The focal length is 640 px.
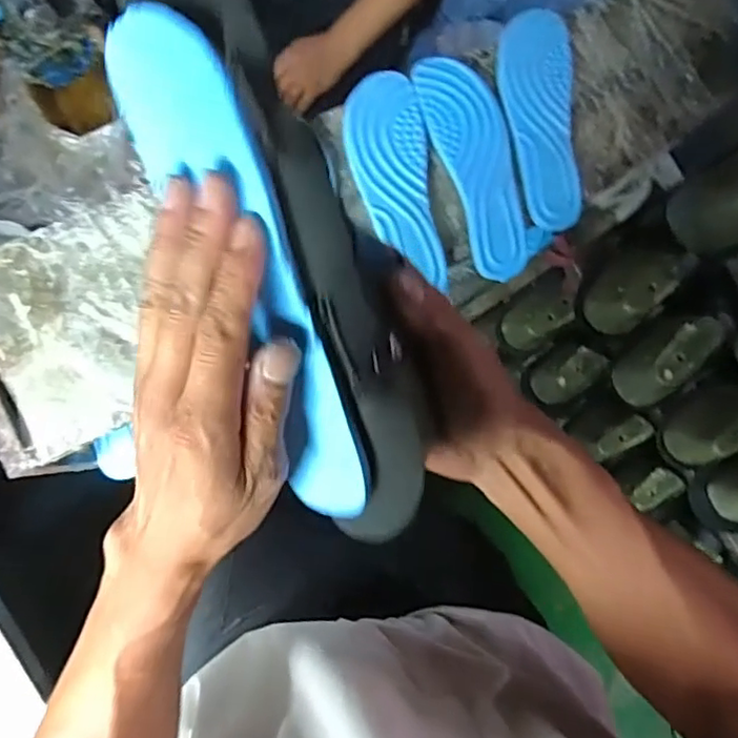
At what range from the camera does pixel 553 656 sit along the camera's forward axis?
1.560ft

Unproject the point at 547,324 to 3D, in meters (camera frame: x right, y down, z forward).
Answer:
(0.262, -0.066, 0.941)

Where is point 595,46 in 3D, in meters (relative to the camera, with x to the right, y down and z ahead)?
(0.247, -0.353, 0.694)

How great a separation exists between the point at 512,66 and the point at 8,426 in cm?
60.8

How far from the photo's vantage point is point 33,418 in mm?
580

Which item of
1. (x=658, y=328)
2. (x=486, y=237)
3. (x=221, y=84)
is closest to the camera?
(x=221, y=84)

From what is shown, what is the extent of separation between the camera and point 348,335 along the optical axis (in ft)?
0.916

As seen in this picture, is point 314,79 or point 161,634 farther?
point 314,79

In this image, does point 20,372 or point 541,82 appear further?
point 541,82

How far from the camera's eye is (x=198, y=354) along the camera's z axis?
27.0 centimetres

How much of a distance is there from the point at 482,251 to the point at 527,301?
0.334 metres

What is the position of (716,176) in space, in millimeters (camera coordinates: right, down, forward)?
(276, -154, 506)

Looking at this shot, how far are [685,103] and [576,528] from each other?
580 mm

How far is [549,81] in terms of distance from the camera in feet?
2.188

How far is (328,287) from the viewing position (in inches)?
10.77

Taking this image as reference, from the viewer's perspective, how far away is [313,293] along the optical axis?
0.274m

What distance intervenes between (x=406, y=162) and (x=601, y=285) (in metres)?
0.289

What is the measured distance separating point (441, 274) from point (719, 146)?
0.256 m

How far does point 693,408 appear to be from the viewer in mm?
752

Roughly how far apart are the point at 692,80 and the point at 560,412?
0.499m

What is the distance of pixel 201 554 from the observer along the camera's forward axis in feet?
1.035

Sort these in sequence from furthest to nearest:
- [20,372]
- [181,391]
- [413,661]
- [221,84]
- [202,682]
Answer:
[20,372]
[202,682]
[413,661]
[181,391]
[221,84]

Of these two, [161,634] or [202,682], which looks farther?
[202,682]
